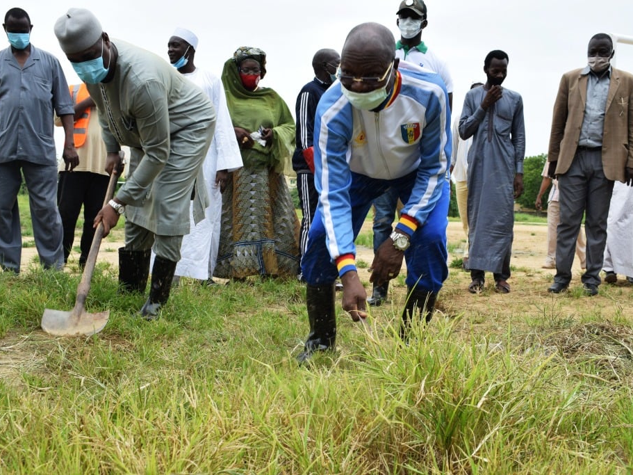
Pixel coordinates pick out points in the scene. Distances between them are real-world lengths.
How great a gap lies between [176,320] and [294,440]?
2.10 meters

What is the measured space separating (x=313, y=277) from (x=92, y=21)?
172 centimetres

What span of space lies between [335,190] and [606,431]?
144 centimetres

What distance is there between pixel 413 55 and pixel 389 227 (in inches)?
54.8

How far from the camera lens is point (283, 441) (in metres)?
2.25

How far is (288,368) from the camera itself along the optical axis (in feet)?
10.7

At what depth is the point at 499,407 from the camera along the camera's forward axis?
91.2 inches

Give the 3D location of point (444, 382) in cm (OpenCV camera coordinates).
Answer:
(40, 45, 230)

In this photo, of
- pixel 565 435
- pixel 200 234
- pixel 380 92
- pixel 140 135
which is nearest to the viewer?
pixel 565 435

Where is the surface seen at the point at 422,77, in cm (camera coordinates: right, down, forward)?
(46, -69, 322)

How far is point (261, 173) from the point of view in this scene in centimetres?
642

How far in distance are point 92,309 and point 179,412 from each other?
1.96 m

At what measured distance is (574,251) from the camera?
21.0ft

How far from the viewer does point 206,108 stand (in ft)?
15.3

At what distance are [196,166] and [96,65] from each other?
944 mm

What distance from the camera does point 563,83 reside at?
6.47m

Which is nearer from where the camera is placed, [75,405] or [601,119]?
[75,405]

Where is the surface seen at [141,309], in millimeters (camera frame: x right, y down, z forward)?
(-1037, 424, 4424)

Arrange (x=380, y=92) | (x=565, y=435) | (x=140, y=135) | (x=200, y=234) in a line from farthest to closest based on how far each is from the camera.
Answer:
(x=200, y=234) > (x=140, y=135) > (x=380, y=92) > (x=565, y=435)

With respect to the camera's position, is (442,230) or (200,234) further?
(200,234)

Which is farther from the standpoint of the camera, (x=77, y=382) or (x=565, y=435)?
(x=77, y=382)

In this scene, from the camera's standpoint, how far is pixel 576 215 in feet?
20.8

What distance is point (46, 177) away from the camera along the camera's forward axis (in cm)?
590
